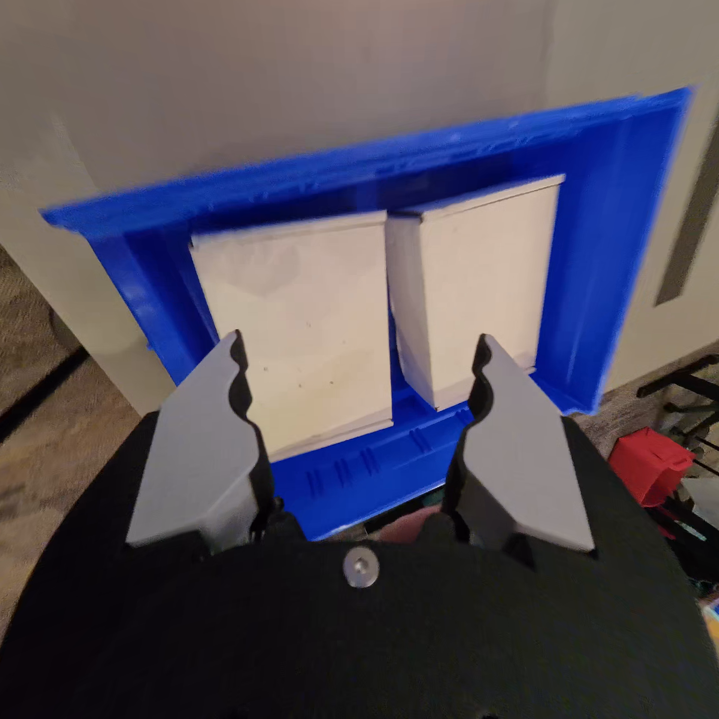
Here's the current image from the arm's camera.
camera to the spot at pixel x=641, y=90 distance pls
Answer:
Somewhere near 0.248 meters.
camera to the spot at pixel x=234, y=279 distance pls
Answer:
Somewhere near 0.164 meters.
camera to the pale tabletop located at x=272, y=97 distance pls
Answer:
Somewhere near 0.178 meters.
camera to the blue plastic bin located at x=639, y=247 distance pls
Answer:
Somewhere near 0.188 meters.
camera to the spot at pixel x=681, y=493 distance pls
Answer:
Somewhere near 2.598 meters.
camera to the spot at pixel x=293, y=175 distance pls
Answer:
Somewhere near 0.112 meters.
